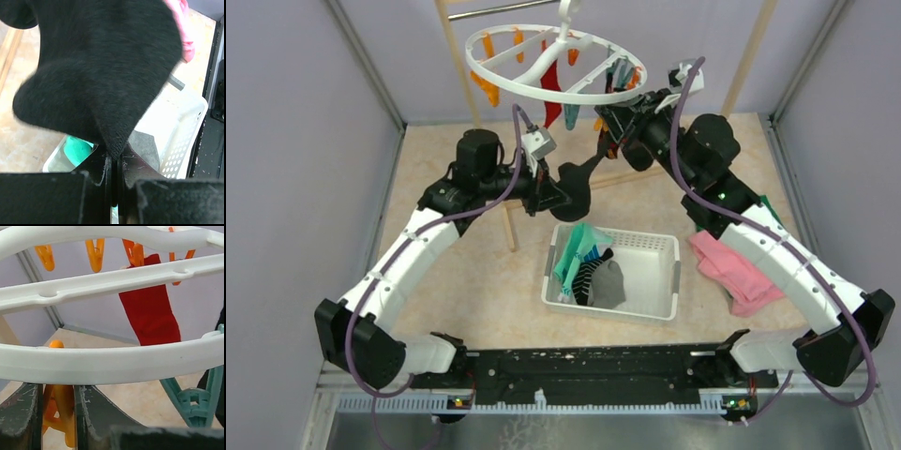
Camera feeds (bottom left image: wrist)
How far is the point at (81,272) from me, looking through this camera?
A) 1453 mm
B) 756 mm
B
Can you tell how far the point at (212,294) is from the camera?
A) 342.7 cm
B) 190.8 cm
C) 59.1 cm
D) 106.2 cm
C
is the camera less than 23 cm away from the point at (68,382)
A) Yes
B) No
A
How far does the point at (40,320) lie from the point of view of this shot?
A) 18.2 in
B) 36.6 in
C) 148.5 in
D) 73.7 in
B
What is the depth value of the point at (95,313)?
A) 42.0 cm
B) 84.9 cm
B
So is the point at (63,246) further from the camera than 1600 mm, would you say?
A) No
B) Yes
A
